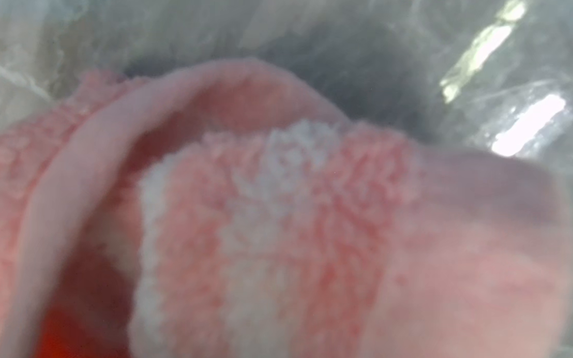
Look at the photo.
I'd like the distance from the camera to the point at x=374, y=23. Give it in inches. approximately 2.9 inches
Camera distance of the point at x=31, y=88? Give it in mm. approximately 102 millimetres
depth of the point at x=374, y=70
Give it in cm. approximately 7.8 centimetres
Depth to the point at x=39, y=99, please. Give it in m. approximately 0.103 metres
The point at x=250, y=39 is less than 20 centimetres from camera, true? yes
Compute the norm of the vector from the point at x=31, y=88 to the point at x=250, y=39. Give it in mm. approximately 69 millimetres
